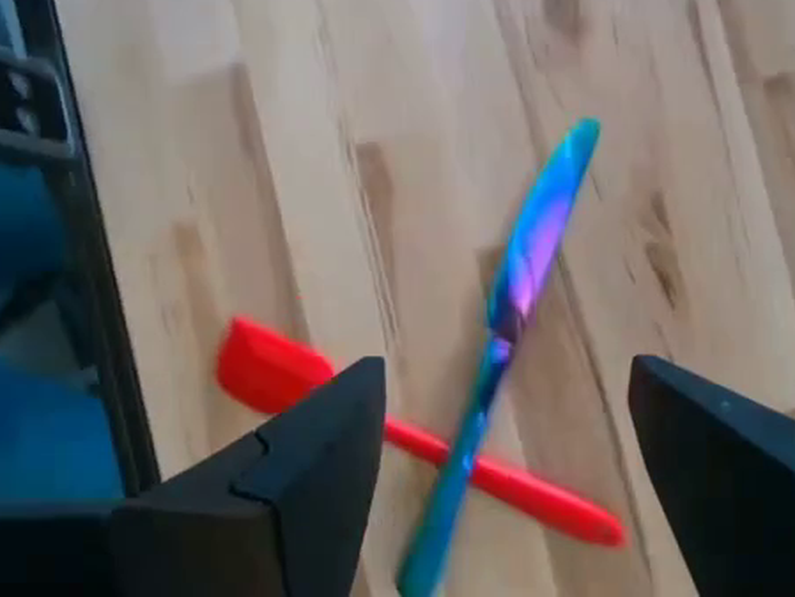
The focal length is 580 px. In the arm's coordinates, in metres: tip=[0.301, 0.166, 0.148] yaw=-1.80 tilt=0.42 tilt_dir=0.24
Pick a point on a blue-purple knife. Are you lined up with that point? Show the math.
Blue-purple knife: pixel (526, 279)
Going straight down, the gripper lands at: (553, 322)
Error right in the image ≈ -0.012 m
Error up in the image ≈ 0.020 m
Image right, in the arm's axes = (cos(yaw), sin(yaw)) = (cos(-1.80), sin(-1.80)) = (-0.227, -0.974)
Image up, in the arm's axes = (-sin(yaw), cos(yaw)) = (0.974, -0.227)
Move = error right × image right + error up × image up = -0.012 × (-0.227, -0.974) + 0.020 × (0.974, -0.227) = (0.022, 0.007) m
Target = tip + move = (0.301, 0.166) + (0.022, 0.007) = (0.323, 0.173) m
Distance to move = √(0.022² + 0.007²) = 0.023 m
Lined up (within 0.02 m)? 0.023 ≥ 0.02, so no
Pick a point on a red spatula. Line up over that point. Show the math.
Red spatula: pixel (266, 371)
Going straight down, the gripper lands at: (553, 322)
Error right in the image ≈ -0.136 m
Error up in the image ≈ -0.025 m
Image right, in the arm's axes = (cos(yaw), sin(yaw)) = (cos(-1.80), sin(-1.80)) = (-0.227, -0.974)
Image up, in the arm's axes = (-sin(yaw), cos(yaw)) = (0.974, -0.227)
Move = error right × image right + error up × image up = -0.136 × (-0.227, -0.974) + (-0.025) × (0.974, -0.227) = (0.007, 0.138) m
Target = tip + move = (0.301, 0.166) + (0.007, 0.138) = (0.308, 0.304) m
Distance to move = √(0.007² + 0.138²) = 0.138 m
Already lined up (within 0.02 m)? 0.138 ≥ 0.02, so no
